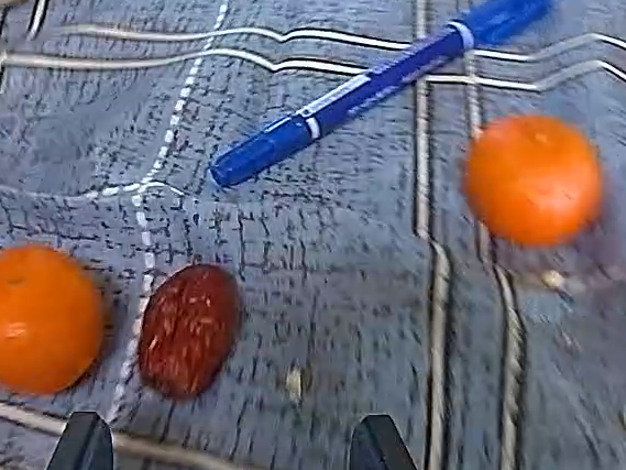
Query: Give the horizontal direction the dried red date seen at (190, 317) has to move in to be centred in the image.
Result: Right.
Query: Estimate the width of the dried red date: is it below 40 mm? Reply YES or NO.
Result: YES.
